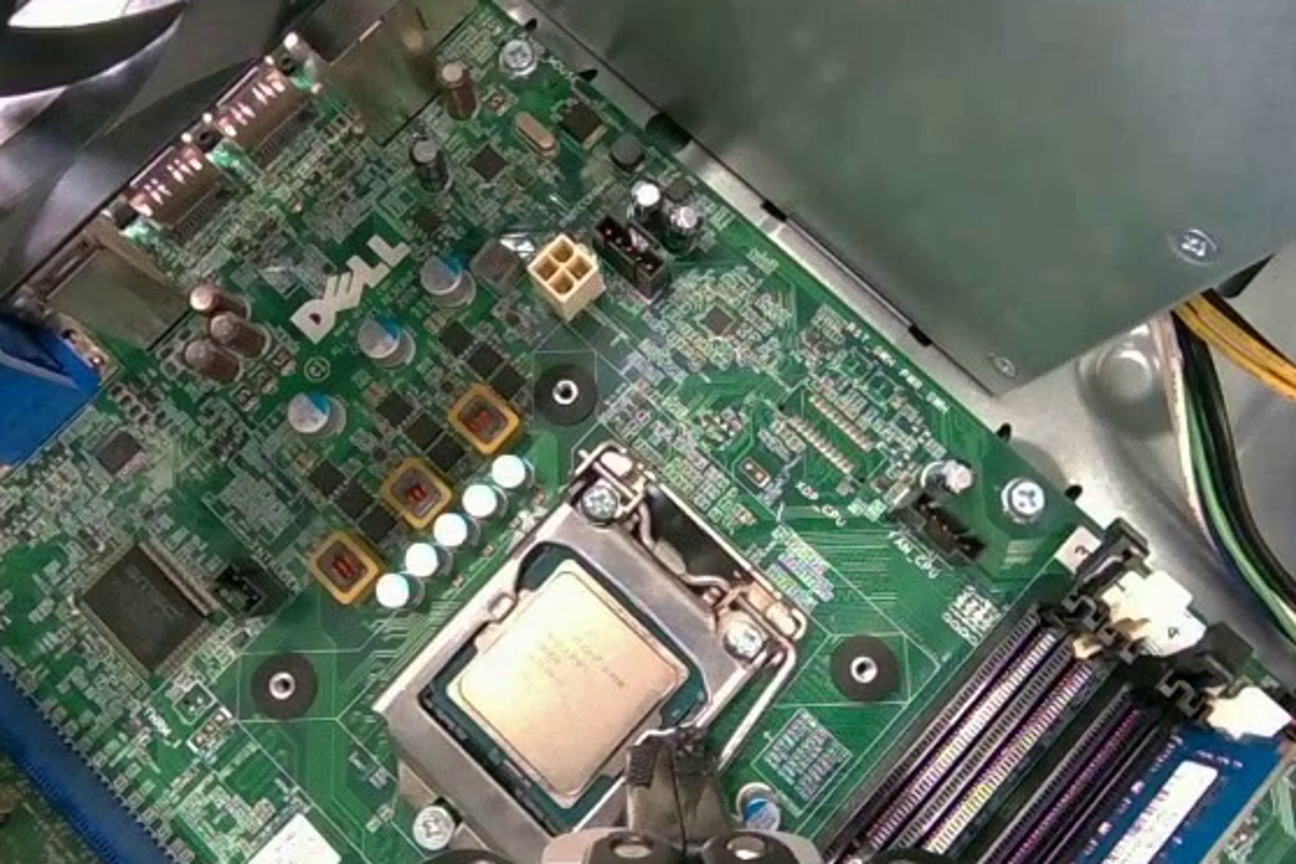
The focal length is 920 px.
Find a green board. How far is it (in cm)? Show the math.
Position in the image: (746, 384)
Edge pixels: (185, 863), (754, 228)
Size in the image = √((754 - 185)² + (863 - 228)²) = 853 px
Actual size ≈ 16.1 cm
Depth = focal length · actual size / size in the image = 920 · 16.1 / 853 = 17.4 cm
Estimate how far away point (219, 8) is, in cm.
12.8
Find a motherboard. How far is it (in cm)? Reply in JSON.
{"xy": [405, 470], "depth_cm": 17.1}
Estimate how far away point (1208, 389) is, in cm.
16.2
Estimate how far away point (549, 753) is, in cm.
16.2
